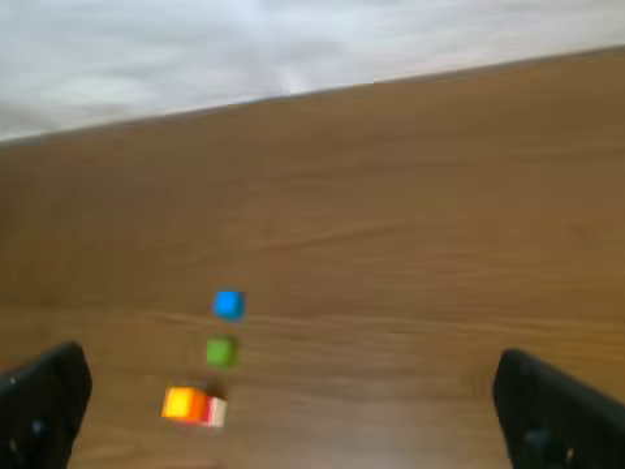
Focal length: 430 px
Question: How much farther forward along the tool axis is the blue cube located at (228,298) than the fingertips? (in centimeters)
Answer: 34.0 cm.

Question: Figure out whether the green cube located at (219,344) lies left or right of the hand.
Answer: Left.

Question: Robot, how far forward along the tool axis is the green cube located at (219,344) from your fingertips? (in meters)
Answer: 0.293 m.

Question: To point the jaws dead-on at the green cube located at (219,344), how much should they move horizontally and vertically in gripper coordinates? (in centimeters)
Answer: Left by 8.4 cm; down by 26.0 cm.

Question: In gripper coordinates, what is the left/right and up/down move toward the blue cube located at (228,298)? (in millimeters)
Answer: Left by 78 mm; down by 231 mm.

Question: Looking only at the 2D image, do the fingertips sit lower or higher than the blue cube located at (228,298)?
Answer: Lower.

